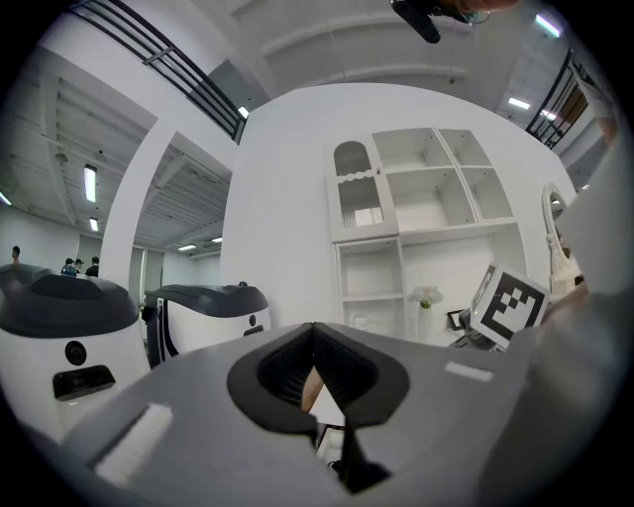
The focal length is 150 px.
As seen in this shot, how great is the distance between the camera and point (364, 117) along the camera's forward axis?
101.9cm

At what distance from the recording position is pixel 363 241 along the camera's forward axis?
25.16 inches

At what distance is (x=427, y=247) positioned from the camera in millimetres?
740

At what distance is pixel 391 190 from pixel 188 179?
2.613m

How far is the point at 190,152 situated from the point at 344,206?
165.5cm

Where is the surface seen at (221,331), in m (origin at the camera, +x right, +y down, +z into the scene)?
(-0.351, 0.300, 0.474)

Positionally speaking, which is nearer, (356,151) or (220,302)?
(220,302)

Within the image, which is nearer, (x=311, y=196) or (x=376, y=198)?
(x=376, y=198)

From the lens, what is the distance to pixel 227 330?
0.493 metres

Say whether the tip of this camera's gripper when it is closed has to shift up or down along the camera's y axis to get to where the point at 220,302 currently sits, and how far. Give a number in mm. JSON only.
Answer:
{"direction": "down", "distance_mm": 147}

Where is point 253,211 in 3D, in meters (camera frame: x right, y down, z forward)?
(-0.535, -0.356, 1.230)

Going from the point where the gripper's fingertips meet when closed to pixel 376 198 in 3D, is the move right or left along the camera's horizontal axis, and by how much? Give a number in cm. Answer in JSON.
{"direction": "right", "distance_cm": 27.7}

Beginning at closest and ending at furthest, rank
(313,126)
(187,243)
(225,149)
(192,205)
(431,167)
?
1. (431,167)
2. (313,126)
3. (225,149)
4. (192,205)
5. (187,243)

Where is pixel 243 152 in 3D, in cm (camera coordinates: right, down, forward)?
(-87.5, -123.6, 153.9)

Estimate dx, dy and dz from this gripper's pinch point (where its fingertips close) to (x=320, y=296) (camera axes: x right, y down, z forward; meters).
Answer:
(0.029, 0.217, 0.773)

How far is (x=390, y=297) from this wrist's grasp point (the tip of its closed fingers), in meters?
0.558

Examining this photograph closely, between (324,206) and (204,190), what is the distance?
7.506ft

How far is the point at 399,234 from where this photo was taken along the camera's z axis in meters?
0.585

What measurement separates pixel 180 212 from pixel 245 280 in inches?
113.54

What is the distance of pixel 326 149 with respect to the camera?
78.4 cm

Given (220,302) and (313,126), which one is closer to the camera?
(220,302)

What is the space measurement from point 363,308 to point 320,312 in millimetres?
253

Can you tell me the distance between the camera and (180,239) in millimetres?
3748

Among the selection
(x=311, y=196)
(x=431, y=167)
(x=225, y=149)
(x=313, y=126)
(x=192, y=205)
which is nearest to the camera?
(x=431, y=167)

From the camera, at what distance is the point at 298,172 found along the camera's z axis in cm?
112.1

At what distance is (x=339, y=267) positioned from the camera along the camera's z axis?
0.646m

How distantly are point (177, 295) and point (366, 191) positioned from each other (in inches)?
37.57
